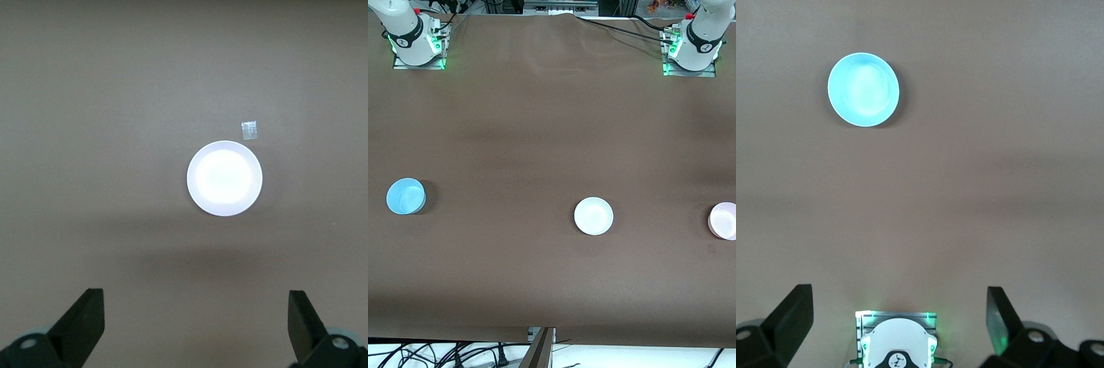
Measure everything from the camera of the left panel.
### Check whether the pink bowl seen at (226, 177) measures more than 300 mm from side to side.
no

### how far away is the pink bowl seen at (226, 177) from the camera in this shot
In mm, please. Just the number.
533

